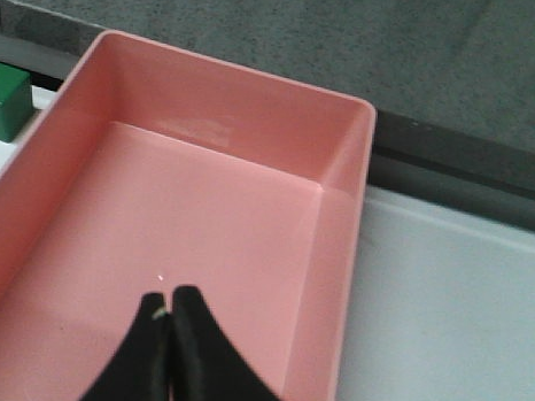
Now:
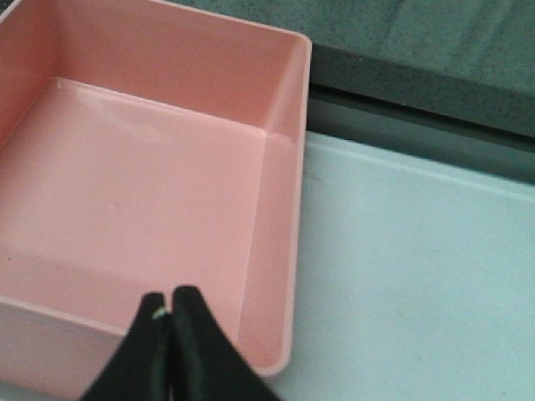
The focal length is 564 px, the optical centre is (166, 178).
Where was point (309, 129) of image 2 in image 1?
[369, 183]
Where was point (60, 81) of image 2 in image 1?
[119, 125]
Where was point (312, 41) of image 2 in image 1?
[378, 109]
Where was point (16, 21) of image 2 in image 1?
[77, 85]
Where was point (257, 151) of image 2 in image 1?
[313, 205]
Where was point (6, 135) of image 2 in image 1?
[64, 190]
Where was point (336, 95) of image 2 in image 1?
[400, 155]
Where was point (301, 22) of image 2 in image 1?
[368, 82]
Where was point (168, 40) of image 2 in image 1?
[227, 98]
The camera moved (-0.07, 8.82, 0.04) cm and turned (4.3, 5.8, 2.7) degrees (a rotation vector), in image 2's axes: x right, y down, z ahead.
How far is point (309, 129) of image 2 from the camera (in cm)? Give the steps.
In image 1: (369, 183)
Lens distortion: small
Corrected for the turn = (369, 183) rotated by (-4.3, -5.8, -2.7) degrees = (308, 217)
Disparity in y = 217 - 129 = 88 px
Pixels from centre = 217 - 178 = 39 px
Depth = (focal length * move down - pixels from centre * move ahead) / disparity = (564 * 8.82 - 39 * 0.04) / 88 = (4974.48 - 1.56) / 88 = 4972.92 / 88 = 56.5 cm
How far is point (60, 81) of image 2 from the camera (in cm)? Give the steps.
In image 1: (119, 125)
Lens distortion: small
Corrected for the turn = (119, 125) rotated by (-4.3, -5.8, -2.7) degrees = (60, 171)
Disparity in y = 171 - 81 = 90 px
Pixels from centre = 171 - 178 = -7 px
Depth = (focal length * move down - pixels from centre * move ahead) / disparity = (564 * 8.82 - (-7) * 0.04) / 90 = (4974.48 - (-0.28)) / 90 = 4974.76 / 90 = 55.3 cm
